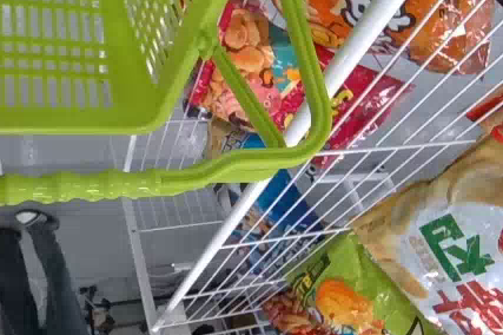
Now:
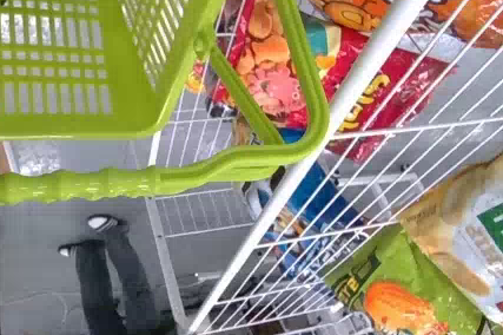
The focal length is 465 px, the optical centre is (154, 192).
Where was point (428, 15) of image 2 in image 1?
[387, 40]
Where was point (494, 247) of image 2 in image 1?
[432, 256]
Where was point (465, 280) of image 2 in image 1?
[408, 284]
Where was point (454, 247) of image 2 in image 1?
[398, 254]
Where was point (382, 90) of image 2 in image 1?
[346, 103]
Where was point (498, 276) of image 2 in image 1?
[435, 282]
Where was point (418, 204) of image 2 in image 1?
[370, 214]
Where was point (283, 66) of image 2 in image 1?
[256, 76]
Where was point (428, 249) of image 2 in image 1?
[376, 255]
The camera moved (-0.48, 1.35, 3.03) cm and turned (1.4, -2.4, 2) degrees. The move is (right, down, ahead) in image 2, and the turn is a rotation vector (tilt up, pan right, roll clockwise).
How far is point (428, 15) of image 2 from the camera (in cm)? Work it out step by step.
In image 1: (387, 40)
Lens distortion: small
Without the rotation = (387, 40) rotated by (-1.4, 2.4, -2) degrees = (405, 41)
Disparity in y = 41 - 15 = 26 px
Pixels from centre = 41 - 192 = -151 px
Depth = (focal length * move down - pixels from centre * move ahead) / disparity = (465 * 1.35 - (-151) * 3.03) / 26 = (627.75 - (-457.53)) / 26 = 1085.28 / 26 = 41.7 cm
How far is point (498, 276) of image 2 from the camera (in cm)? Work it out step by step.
In image 1: (435, 282)
Lens distortion: too large to triangulate
Estimated depth ~ 35.1 cm
